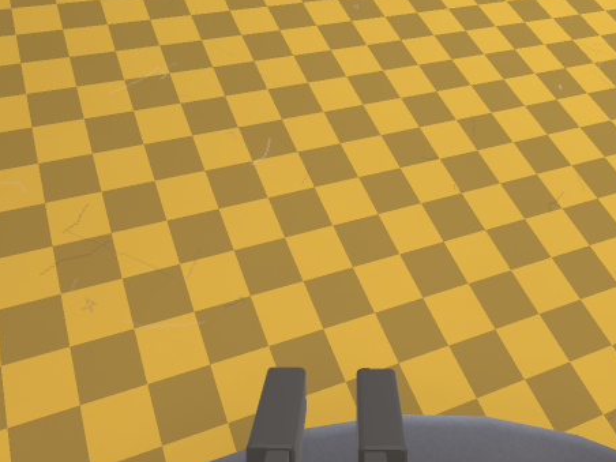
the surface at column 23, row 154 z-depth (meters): 0.21
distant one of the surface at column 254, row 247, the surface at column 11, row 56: surface at column 11, row 56
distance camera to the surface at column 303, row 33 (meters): 0.26
